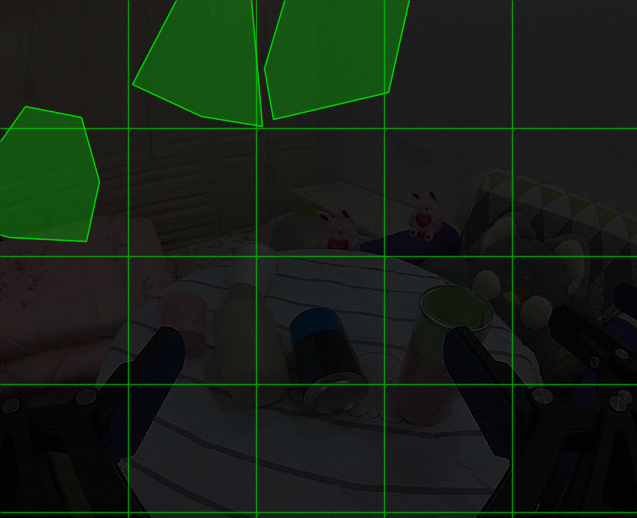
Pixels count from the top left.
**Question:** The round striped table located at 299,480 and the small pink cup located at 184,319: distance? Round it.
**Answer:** 0.23 m

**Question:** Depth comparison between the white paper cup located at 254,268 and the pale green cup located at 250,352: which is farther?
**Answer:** The white paper cup

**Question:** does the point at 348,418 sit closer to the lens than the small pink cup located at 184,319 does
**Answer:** Yes

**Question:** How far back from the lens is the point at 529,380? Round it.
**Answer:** 0.31 m

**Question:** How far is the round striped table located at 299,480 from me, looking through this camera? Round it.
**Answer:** 0.23 m

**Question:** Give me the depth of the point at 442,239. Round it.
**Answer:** 1.01 m

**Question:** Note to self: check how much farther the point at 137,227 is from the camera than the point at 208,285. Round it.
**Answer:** 0.80 m

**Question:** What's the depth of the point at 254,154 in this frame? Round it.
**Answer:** 2.03 m

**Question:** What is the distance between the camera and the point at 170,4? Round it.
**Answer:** 1.29 m

